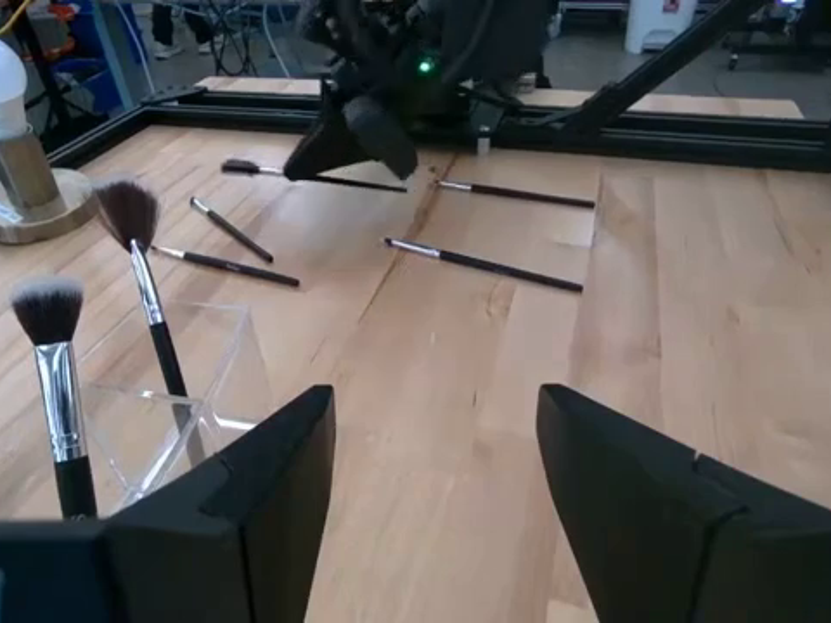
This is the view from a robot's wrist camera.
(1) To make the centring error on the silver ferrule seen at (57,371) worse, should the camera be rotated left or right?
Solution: Right
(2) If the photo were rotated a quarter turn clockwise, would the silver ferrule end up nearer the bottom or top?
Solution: Top
